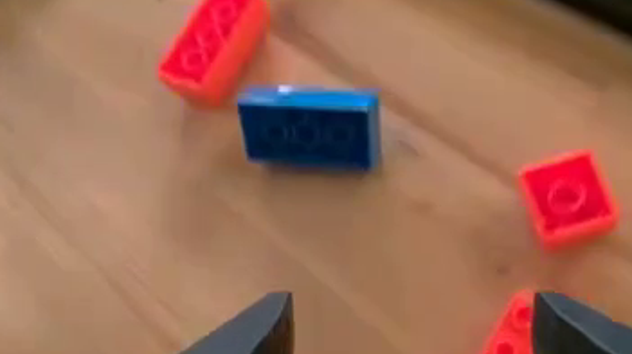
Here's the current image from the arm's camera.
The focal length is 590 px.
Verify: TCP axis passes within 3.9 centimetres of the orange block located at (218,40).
No
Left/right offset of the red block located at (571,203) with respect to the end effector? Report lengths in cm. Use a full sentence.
The off-center distance of the red block located at (571,203) from the gripper centerline is 7.4 centimetres right.
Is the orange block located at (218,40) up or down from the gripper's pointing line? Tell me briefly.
Move up.
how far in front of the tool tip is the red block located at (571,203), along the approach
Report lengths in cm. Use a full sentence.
Looking down the gripper's axis, the fingertips are behind the red block located at (571,203) by 12.9 centimetres.
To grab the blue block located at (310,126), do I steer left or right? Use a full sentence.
To line up with the blue block located at (310,126), the gripper must shift left.
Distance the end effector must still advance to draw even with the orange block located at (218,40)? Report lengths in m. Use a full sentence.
In the pointing direction, the distance still to close between the jaws and the orange block located at (218,40) is 0.224 metres.
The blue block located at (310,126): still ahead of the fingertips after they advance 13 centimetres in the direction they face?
Yes
